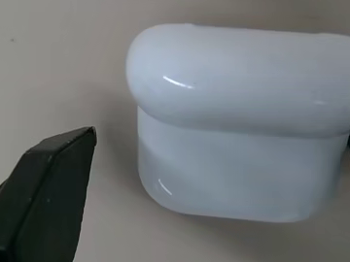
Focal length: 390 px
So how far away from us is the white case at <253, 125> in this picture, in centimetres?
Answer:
The camera sees the white case at <253, 125> at a depth of 8.0 centimetres.
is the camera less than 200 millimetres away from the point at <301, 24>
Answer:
Yes
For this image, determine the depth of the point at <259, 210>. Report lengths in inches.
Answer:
The point at <259, 210> sits 3.7 inches from the camera.
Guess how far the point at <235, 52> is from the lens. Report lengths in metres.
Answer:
The estimated depth of the point at <235, 52> from the camera is 0.075 metres.
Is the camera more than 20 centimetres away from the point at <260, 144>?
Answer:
No
